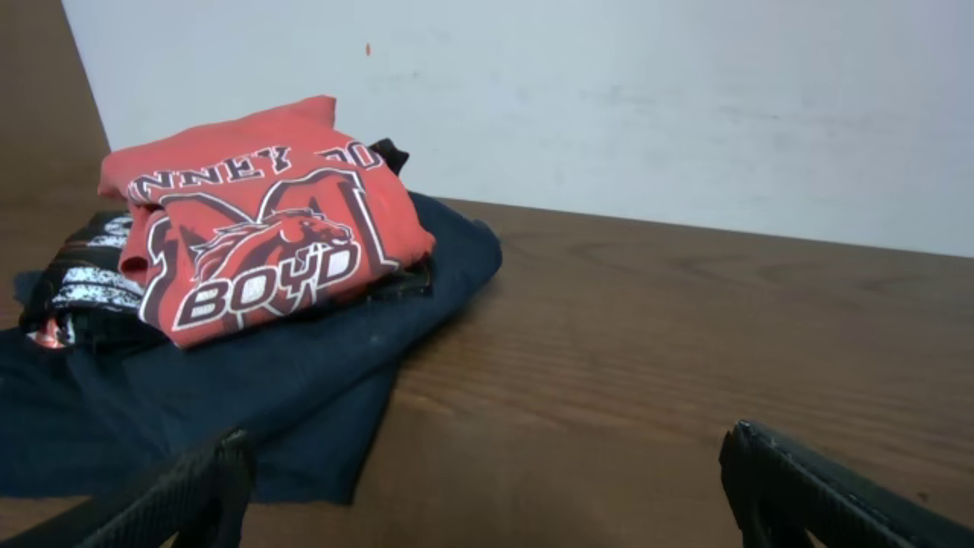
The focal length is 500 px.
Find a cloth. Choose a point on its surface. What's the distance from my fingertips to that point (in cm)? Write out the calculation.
Where the fingertips would meet: at (484, 450), depth ≈ 9.5 cm
Cloth: at (276, 223), depth ≈ 27.9 cm
Forward = object depth − fingertip depth = 27.9 − 9.5 = 18.4 cm
Right of the fingertips ≈ -12.0 cm
Down from the fingertips ≈ -6.3 cm
Straight-line distance = √(forward² + right² + down²) = √(18.4² + (-12.0)² + (-6.3)²) = 22.9 cm
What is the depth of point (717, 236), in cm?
58.6
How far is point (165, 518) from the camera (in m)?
0.069
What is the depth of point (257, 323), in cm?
27.4
